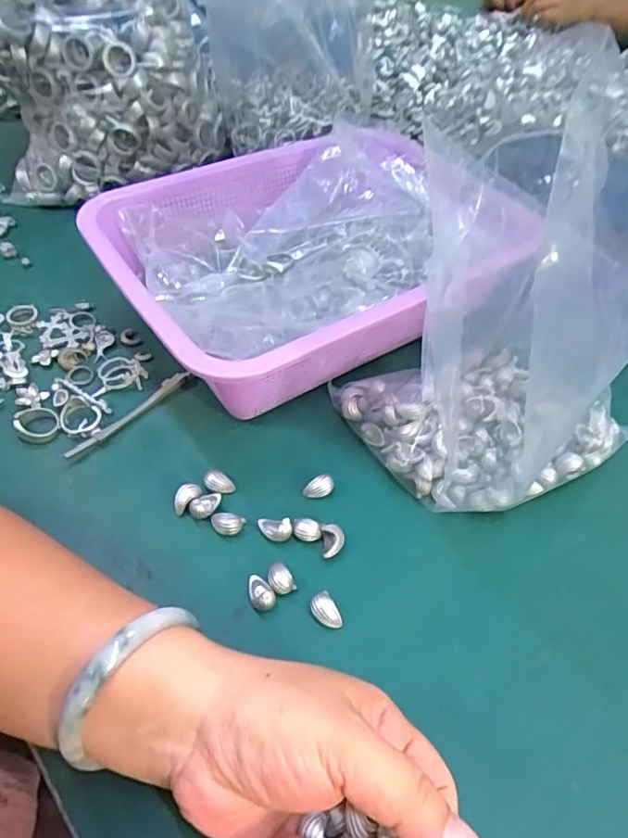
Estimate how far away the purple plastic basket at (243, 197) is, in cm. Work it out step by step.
Endpoints: (86, 243), (423, 154)
Physical size ≈ 27.0 cm
Size in pixels = sqrt((423 - 86)^2 + (243 - 154)^2) = 349 px
Focal length ≈ 550 px
Distance from the camera = focal length * physical size / size in pixels = 550 * 27.0 / 349 = 42.6 cm
